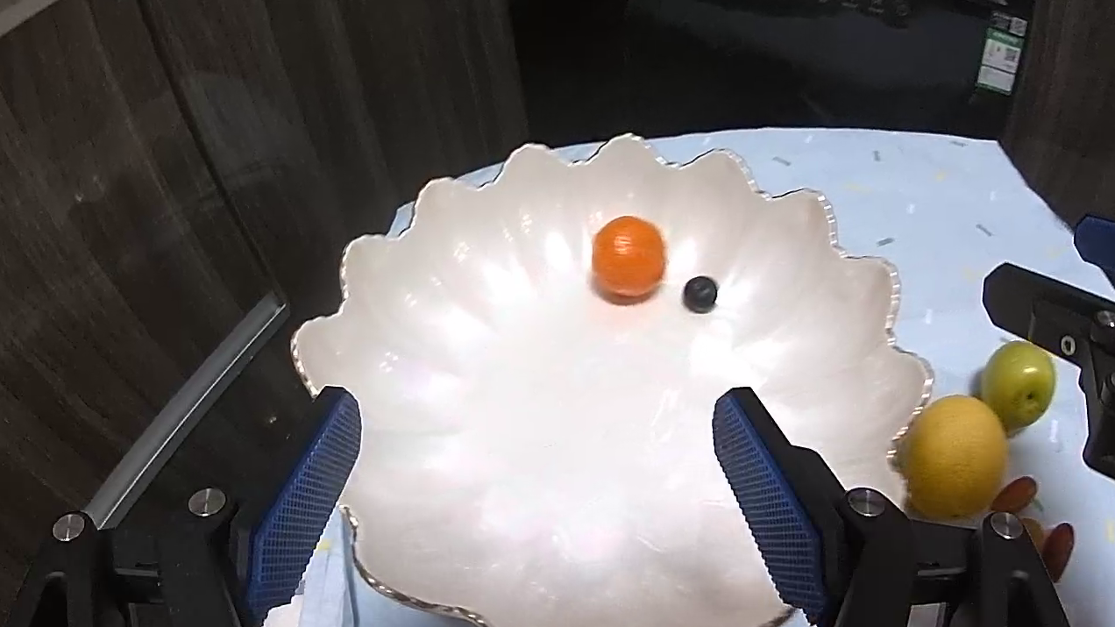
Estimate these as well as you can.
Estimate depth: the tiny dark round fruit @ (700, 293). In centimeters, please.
Around 29.3 cm.
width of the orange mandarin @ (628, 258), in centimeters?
Around 4.2 cm.
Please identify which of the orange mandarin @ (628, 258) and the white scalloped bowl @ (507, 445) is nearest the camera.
The white scalloped bowl.
